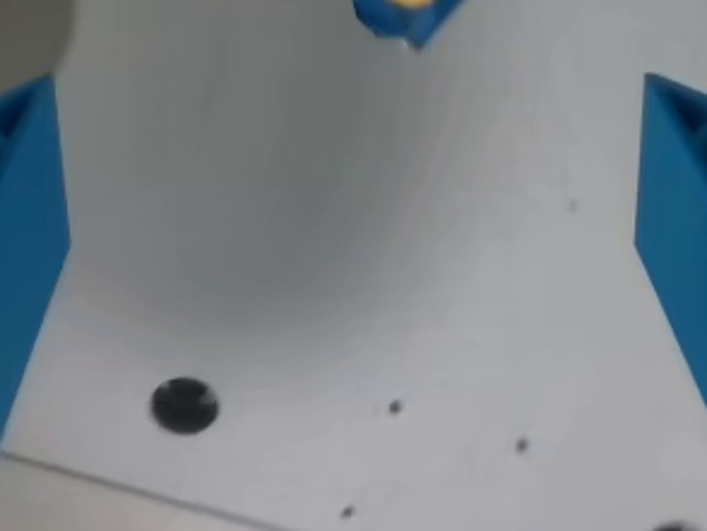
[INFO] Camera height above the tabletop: 12 inches.
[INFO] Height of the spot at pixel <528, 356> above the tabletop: 0 inches.
